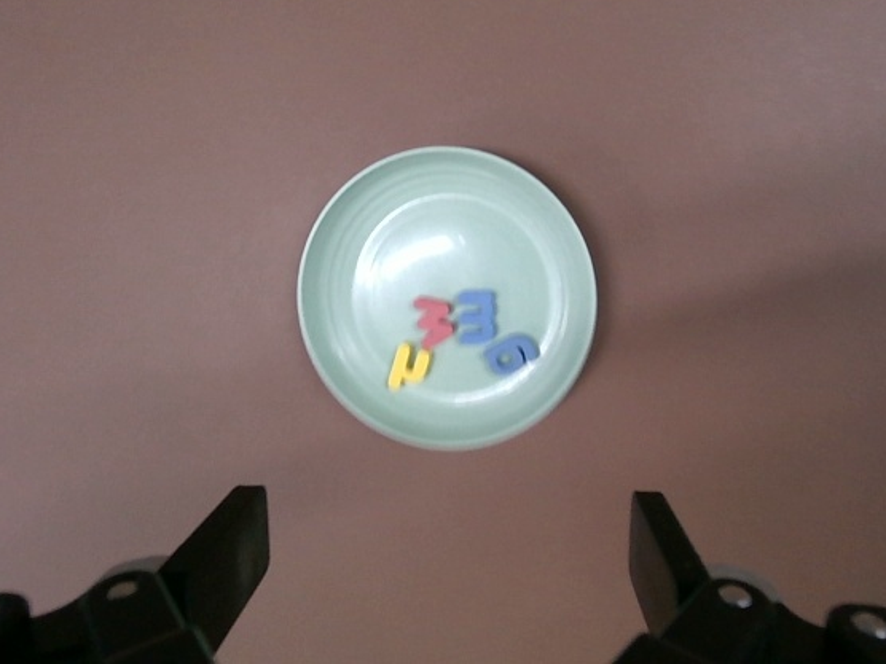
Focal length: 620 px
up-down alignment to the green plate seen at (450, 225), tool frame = 8 cm up.
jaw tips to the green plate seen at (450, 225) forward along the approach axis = 27 cm.
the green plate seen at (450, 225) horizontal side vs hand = Left.
